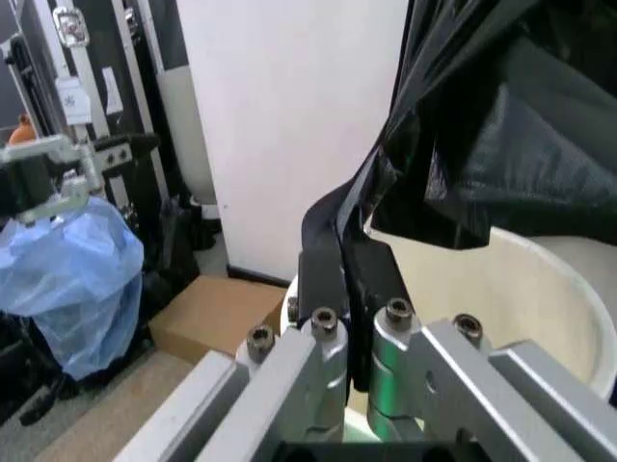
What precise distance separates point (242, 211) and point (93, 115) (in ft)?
1.919

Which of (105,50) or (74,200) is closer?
(74,200)

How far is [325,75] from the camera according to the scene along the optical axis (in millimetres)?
563

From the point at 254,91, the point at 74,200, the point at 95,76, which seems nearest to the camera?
the point at 74,200

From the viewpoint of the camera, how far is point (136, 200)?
112.7 centimetres

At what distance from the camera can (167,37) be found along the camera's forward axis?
1255 millimetres

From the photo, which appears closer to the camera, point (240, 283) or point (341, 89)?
point (341, 89)

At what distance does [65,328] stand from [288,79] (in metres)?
0.568

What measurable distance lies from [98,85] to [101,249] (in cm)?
60.1

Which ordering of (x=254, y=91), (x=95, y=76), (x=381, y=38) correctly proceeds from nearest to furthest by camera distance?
(x=381, y=38) → (x=254, y=91) → (x=95, y=76)

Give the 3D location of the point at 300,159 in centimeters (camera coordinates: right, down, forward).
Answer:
(-0.8, -11.4, 65.6)

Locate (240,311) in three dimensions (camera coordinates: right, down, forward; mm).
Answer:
(-145, 135, 722)

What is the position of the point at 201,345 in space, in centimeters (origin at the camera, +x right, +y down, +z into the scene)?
(-21.5, 17.8, 66.5)

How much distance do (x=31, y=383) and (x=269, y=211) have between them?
0.587 metres

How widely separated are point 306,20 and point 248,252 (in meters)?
0.470

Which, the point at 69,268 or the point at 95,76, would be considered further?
the point at 95,76

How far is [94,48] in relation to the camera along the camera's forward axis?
0.979 m

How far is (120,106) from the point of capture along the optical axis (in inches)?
41.06

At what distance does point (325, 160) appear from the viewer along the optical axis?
62.2 cm

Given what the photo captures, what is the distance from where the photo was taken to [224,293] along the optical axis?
2.596ft

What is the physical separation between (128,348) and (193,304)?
15.4 cm

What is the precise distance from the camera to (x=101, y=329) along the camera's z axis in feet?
2.085

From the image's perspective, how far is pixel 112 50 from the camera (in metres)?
1.013
